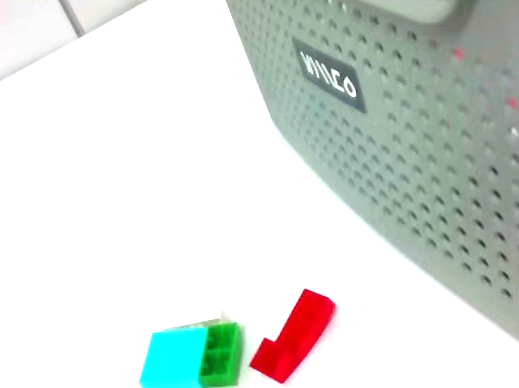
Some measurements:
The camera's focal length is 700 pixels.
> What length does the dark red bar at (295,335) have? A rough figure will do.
5 cm
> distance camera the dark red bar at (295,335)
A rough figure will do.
33 cm
